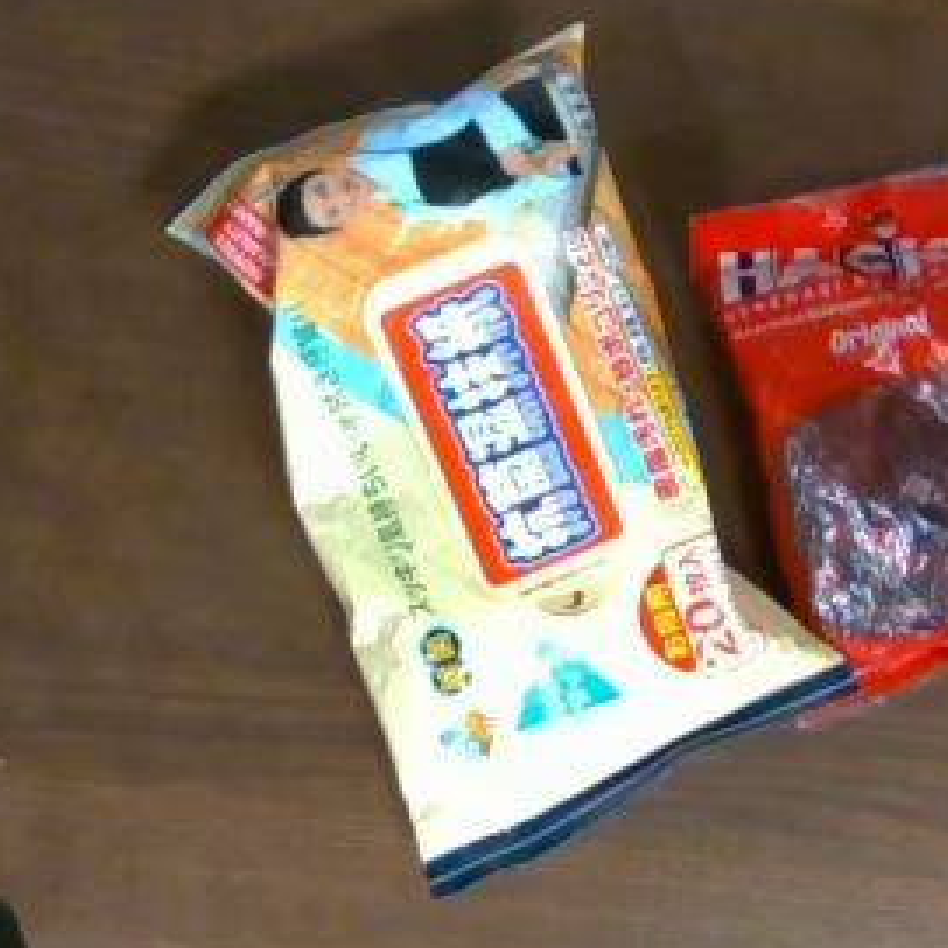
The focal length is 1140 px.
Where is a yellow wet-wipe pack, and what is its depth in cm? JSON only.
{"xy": [571, 645], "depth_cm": 32.9}
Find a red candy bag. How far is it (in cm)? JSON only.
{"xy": [872, 278], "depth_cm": 33.5}
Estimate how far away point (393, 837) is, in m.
0.346
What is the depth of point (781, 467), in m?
0.338
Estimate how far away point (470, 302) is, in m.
0.318
